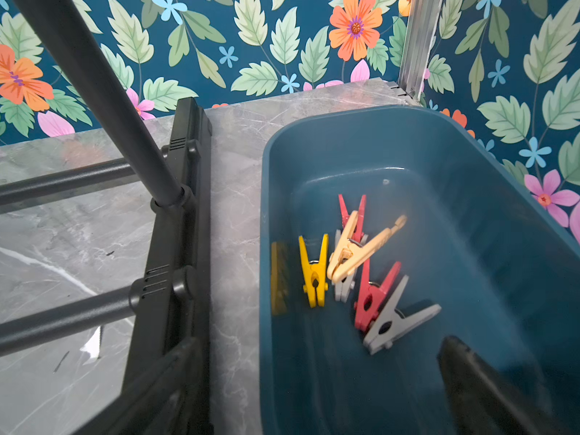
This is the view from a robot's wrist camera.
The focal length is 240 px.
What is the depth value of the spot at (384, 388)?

About 14.5 centimetres

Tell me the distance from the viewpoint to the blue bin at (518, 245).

About 14.9 centimetres

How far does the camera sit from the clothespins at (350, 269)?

About 18.9 centimetres

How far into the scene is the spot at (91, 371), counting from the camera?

About 18.4 centimetres

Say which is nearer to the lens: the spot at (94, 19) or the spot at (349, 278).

The spot at (349, 278)

